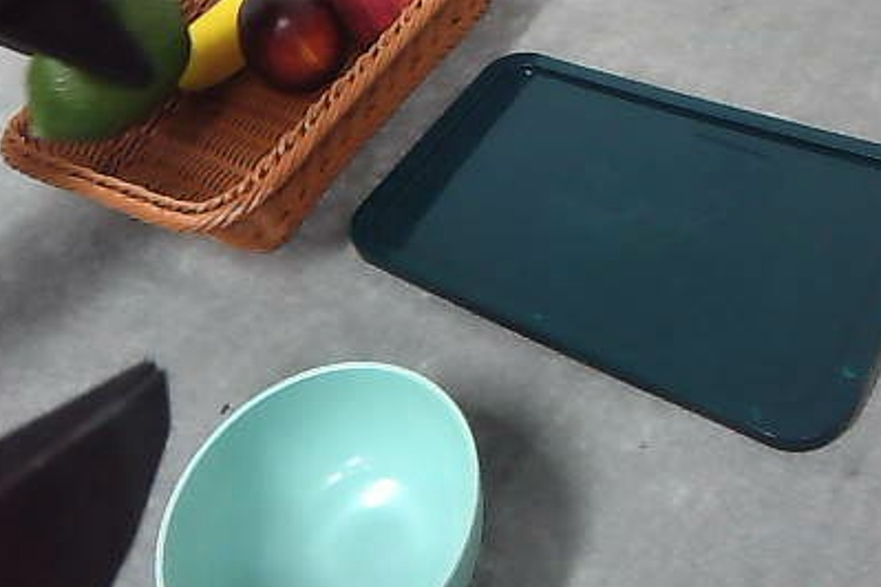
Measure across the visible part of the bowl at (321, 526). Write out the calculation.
True size ≈ 11.7 cm
Opposite edges: (162, 523), (482, 523)
Apparent size = 482 − 162 = 320 px
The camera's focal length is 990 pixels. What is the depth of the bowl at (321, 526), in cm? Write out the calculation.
Distance = focal length × true size ÷ apparent size = 990 × 11.7 ÷ 320 = 36.2 cm
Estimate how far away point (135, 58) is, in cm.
47.8
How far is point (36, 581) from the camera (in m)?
0.096
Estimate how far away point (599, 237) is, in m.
0.482
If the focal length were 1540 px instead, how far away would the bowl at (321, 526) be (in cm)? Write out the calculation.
Distance = focal length × true size ÷ apparent size = 1540 × 11.7 ÷ 320 = 56.3 cm
